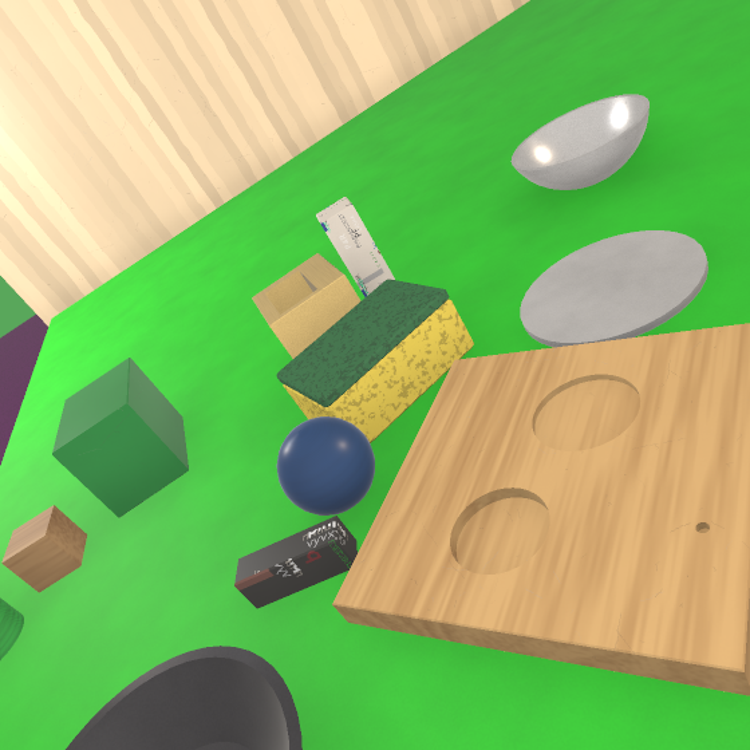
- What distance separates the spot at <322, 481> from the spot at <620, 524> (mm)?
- About 123 mm.
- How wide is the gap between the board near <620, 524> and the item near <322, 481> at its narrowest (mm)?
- About 12 mm.
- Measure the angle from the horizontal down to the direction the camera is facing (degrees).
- About 29 degrees.
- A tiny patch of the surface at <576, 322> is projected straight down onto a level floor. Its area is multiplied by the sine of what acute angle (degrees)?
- About 90 degrees.
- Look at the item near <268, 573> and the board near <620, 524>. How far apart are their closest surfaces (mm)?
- About 8 mm.
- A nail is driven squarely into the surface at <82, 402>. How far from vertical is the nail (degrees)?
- About 0 degrees.
